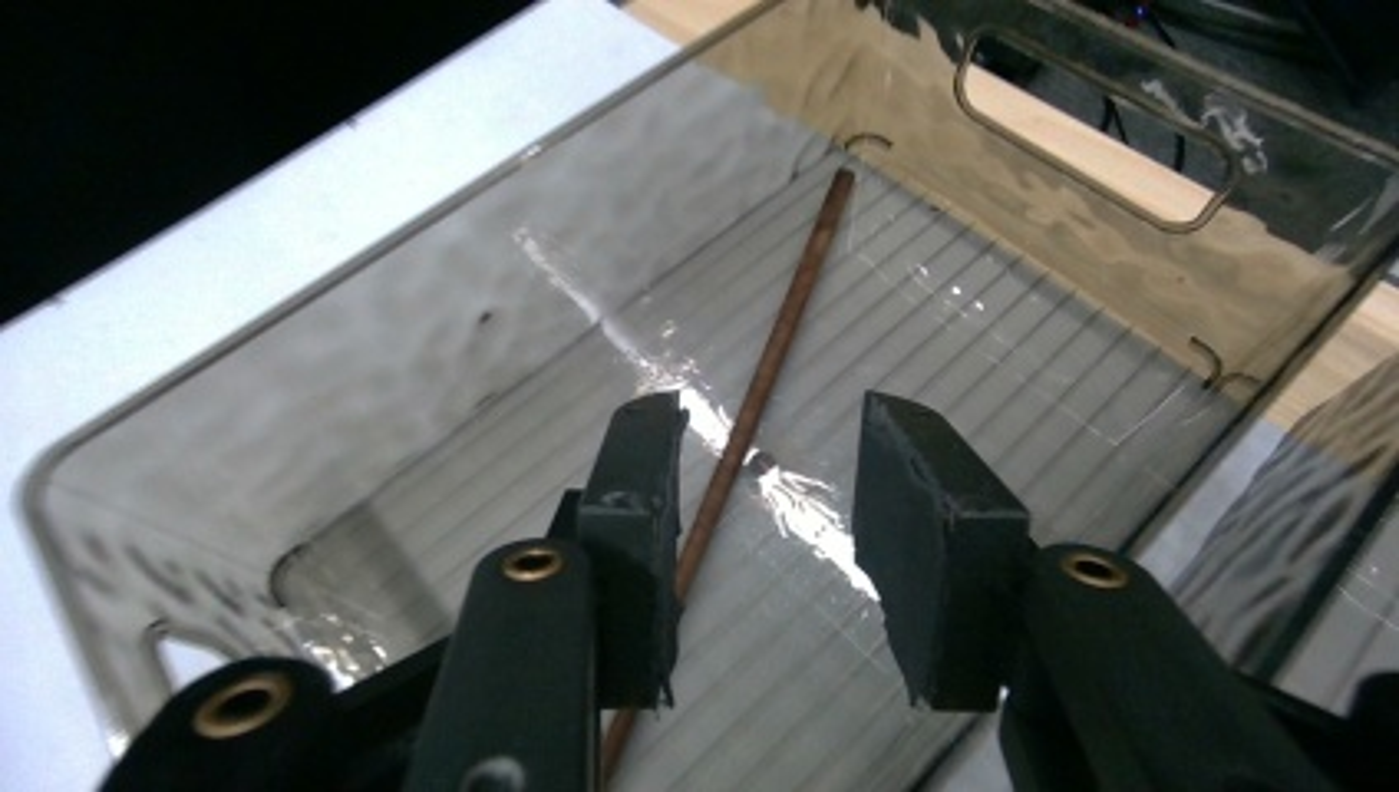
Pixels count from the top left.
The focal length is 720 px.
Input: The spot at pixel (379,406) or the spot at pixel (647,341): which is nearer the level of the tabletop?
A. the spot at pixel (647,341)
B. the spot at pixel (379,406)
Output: A. the spot at pixel (647,341)
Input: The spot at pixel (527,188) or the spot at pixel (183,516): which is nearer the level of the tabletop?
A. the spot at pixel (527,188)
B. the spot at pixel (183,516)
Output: B. the spot at pixel (183,516)
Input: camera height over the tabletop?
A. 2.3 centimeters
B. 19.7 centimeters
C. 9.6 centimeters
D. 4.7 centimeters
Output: B. 19.7 centimeters
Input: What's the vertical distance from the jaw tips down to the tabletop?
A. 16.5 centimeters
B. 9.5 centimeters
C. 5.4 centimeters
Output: B. 9.5 centimeters
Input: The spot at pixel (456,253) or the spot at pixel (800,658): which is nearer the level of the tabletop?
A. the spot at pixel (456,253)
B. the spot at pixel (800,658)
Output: B. the spot at pixel (800,658)
